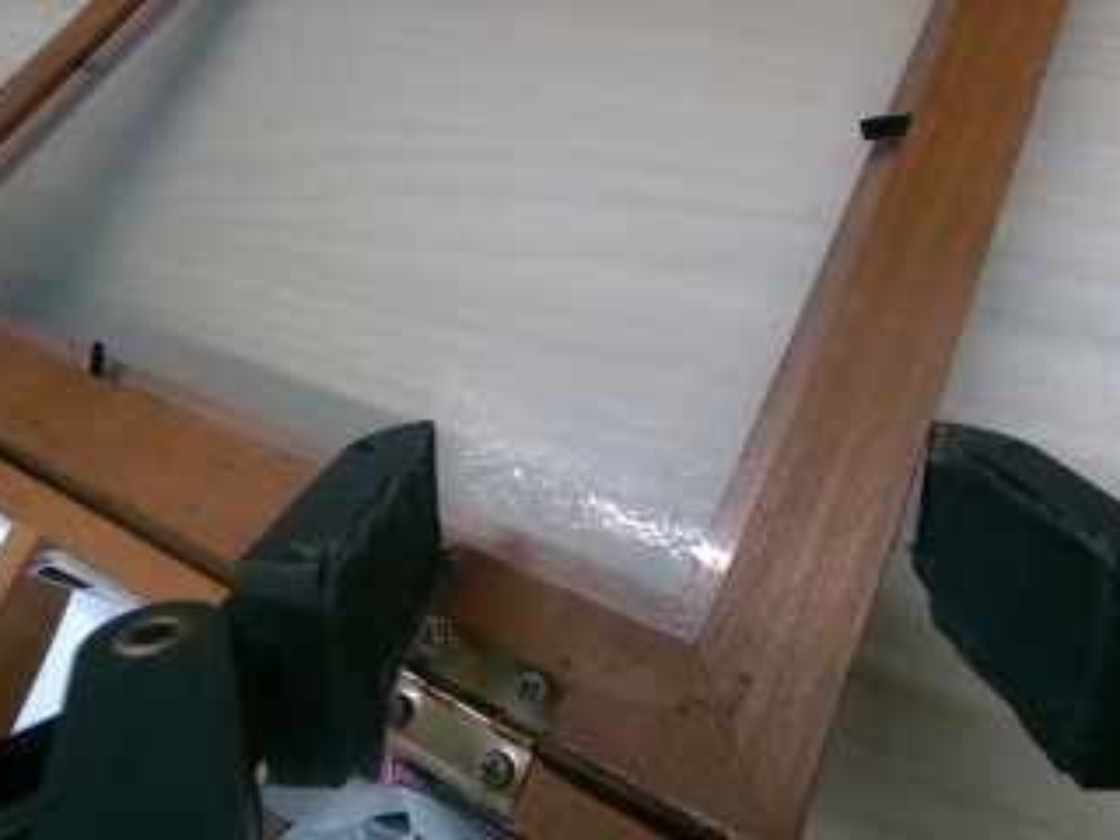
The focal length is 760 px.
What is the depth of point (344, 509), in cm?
7.3
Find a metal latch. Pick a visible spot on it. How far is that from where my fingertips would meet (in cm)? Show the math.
Where the fingertips would meet: pixel (671, 463), depth ≈ 11.2 cm
Metal latch: pixel (474, 698), depth ≈ 9.5 cm
Forward = object depth − fingertip depth = 9.5 − 11.2 = -1.7 cm
Right of the fingertips ≈ -2.6 cm
Down from the fingertips ≈ 2.8 cm
Distance = √(forward² + right² + down²) = √((-1.7)² + (-2.6)² + 2.8²) = 4.2 cm
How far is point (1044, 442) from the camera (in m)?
0.133
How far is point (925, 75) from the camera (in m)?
0.130
